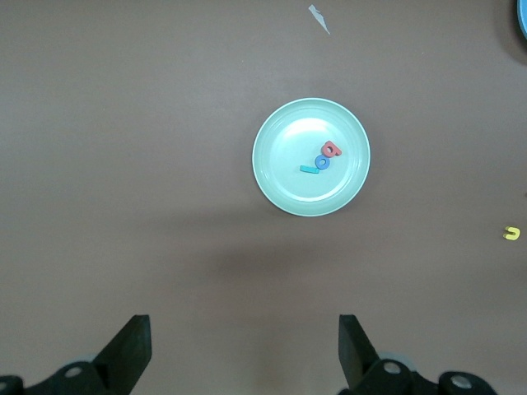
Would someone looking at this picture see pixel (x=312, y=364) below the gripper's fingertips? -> yes
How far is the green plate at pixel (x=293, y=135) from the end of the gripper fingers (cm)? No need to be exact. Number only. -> 42
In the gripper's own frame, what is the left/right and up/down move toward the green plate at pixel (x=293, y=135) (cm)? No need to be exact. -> 6 right, 14 up
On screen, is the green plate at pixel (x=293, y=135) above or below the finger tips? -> above
